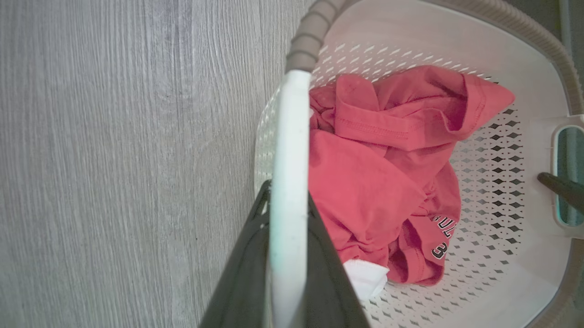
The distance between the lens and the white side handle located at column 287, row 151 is 69 mm.
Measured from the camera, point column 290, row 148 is 69 mm away.
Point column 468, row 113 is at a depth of 178 mm.
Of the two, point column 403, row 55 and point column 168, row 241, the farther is point column 168, row 241.
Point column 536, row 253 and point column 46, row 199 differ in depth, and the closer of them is point column 46, row 199.
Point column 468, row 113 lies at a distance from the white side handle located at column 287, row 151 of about 186 mm.
